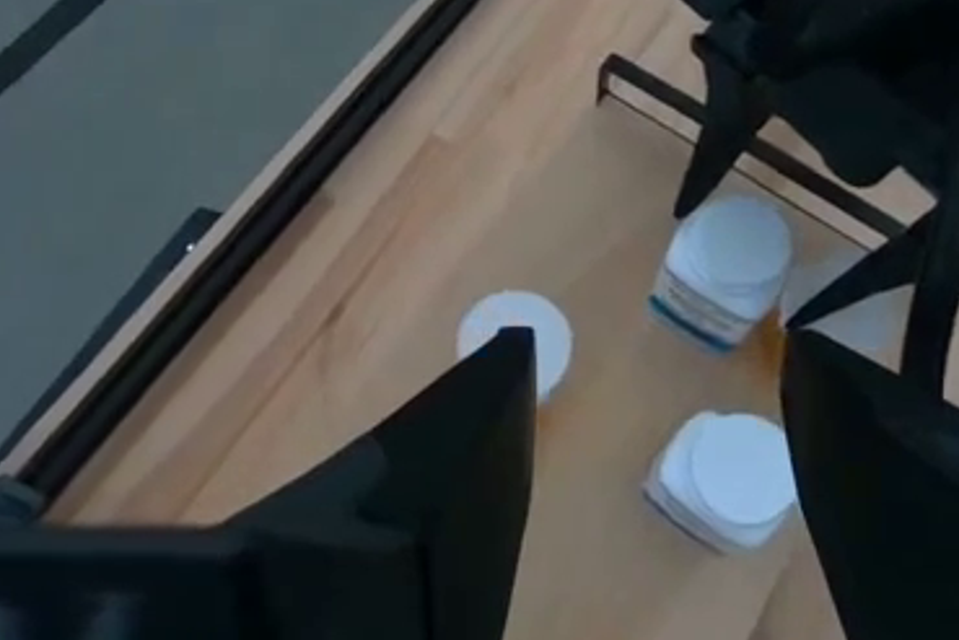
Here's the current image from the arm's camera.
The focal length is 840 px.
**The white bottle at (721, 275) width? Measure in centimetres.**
4.8 centimetres.

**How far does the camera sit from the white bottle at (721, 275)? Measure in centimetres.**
32.8 centimetres.

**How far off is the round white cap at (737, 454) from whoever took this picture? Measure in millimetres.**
299 millimetres.

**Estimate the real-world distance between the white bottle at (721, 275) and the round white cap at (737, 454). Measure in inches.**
2.7 inches.

